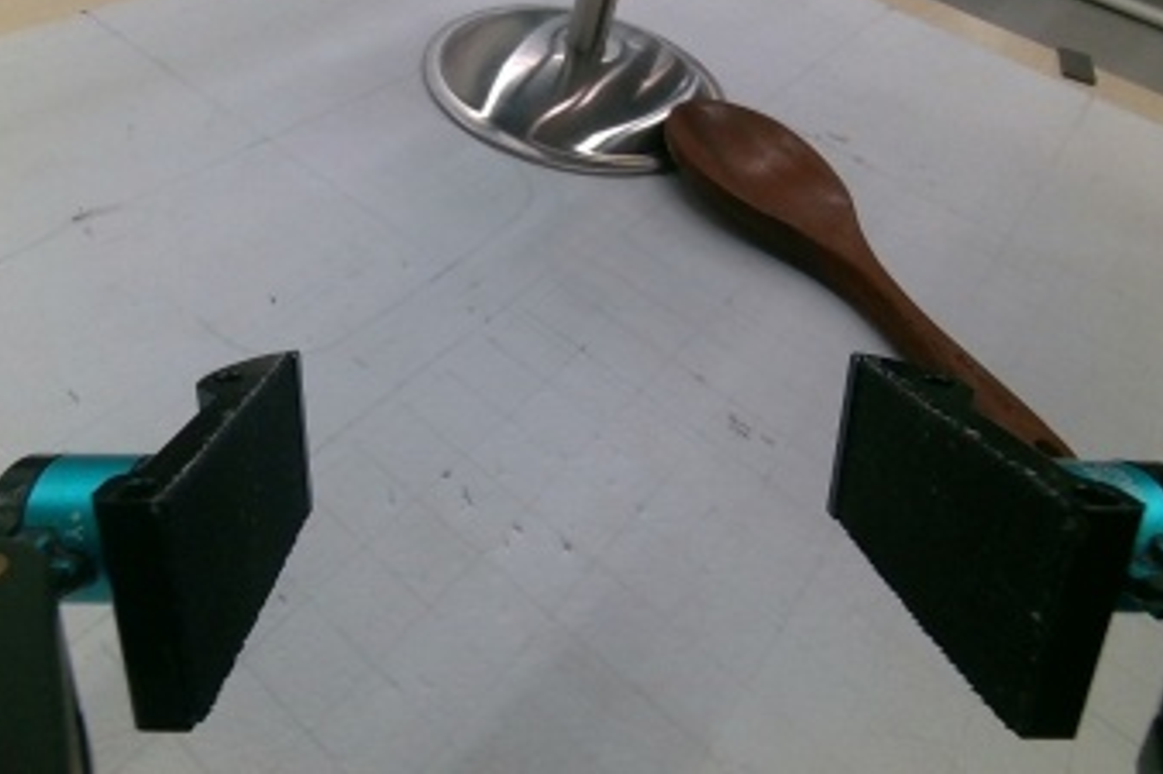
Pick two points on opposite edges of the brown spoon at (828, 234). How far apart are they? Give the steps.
Real size ≈ 19.9 cm
Opposite edges: (683, 105), (1068, 448)
Size in the image = sqrt((1068 - 683)^2 + (448 - 105)^2) = 516 px
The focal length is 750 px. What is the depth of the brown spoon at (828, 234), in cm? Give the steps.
Distance = focal length * real size / size in the image = 750 * 19.9 / 516 = 28.9 cm
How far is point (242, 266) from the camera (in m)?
0.255
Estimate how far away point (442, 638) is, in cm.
18.4
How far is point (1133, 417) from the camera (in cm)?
27.0
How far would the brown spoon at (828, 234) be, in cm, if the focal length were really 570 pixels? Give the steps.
Distance = focal length * real size / size in the image = 570 * 19.9 / 516 = 22.0 cm
